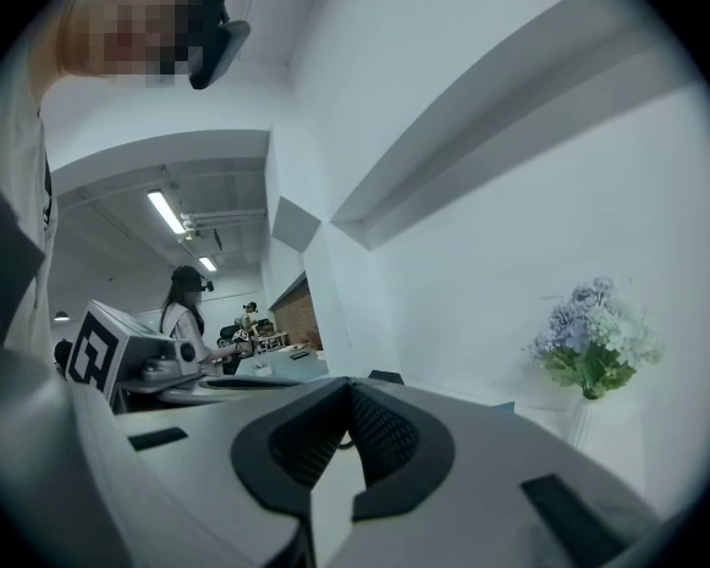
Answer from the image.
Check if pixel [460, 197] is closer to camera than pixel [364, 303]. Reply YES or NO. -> YES
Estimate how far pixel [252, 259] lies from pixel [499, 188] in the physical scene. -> Just about 197.9 inches.
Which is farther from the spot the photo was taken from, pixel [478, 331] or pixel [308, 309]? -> Farther: pixel [308, 309]
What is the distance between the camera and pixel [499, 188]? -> 12.9 inches or so.
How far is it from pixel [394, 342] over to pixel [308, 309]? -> It's about 52.9 inches.
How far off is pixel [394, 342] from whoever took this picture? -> 29.3 inches.
